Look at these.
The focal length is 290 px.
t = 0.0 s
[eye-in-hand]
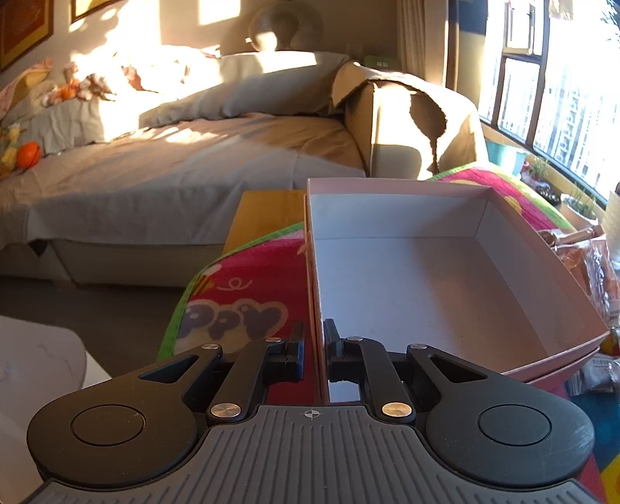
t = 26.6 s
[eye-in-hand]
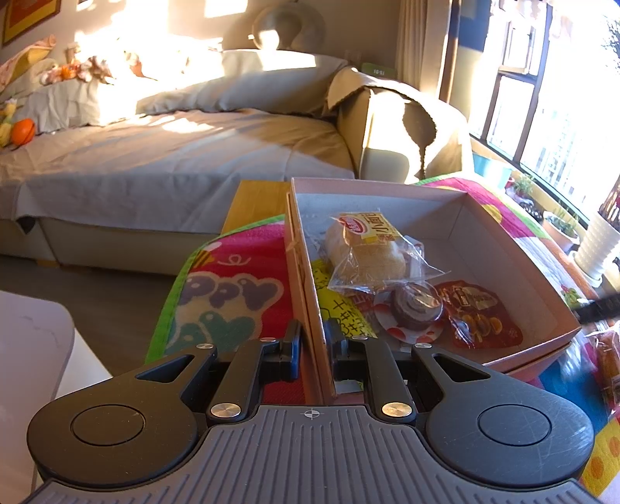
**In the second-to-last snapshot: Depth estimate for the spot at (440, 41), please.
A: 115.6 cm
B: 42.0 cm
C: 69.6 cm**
C: 69.6 cm

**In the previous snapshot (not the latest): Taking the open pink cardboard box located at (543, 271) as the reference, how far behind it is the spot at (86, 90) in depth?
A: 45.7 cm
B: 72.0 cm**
B: 72.0 cm

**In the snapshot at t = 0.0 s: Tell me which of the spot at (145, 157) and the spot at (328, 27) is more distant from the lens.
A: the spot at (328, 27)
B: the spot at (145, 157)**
A: the spot at (328, 27)

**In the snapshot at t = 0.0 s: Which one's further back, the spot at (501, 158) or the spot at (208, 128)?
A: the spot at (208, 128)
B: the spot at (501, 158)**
B: the spot at (501, 158)

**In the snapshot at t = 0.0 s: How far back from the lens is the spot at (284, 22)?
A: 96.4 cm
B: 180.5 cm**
A: 96.4 cm

